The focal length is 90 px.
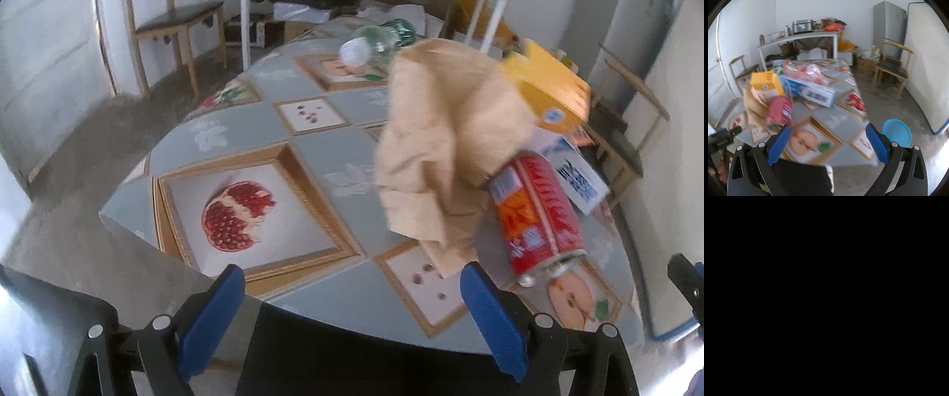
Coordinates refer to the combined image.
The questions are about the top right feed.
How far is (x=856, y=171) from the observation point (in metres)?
0.481

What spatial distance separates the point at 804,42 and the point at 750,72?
1.383 metres

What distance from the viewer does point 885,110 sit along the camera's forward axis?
90.0 cm

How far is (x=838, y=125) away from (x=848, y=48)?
193.6 centimetres

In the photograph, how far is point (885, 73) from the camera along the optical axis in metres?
1.250

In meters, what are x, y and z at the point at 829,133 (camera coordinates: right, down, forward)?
(0.004, 0.083, 0.216)

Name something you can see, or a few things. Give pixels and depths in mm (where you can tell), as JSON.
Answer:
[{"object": "white side table", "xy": [798, 37], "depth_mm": 876}, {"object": "bare grey concrete floor", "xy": [896, 108], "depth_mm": 904}, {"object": "white mattress", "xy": [926, 60]}, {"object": "grey refrigerator", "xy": [890, 27]}]

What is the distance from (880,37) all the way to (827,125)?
207.9 cm

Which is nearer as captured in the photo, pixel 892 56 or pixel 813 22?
pixel 813 22

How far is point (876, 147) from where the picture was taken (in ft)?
0.242

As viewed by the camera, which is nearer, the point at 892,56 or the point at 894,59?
the point at 894,59

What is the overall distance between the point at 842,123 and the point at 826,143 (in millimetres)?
68

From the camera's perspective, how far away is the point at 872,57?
1.478 m

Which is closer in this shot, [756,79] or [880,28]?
[756,79]

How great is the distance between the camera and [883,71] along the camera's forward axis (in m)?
1.239

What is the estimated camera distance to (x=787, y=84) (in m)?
0.289

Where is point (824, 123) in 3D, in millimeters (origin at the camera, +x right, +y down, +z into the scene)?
(-8, 63, 242)

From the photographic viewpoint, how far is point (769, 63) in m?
1.308
